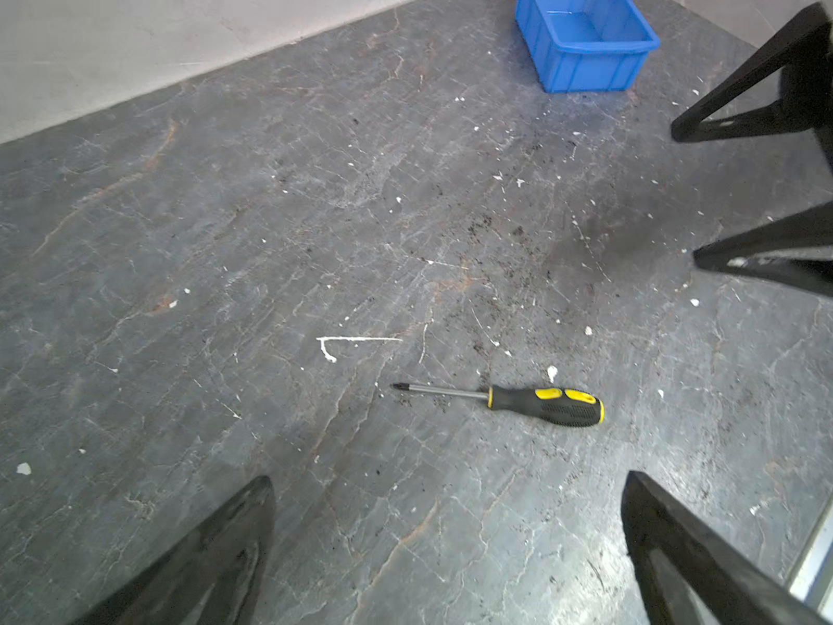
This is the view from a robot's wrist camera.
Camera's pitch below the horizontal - 64°
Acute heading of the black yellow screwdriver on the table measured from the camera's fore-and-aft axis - 76°
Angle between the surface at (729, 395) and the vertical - 90°
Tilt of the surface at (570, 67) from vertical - 8°
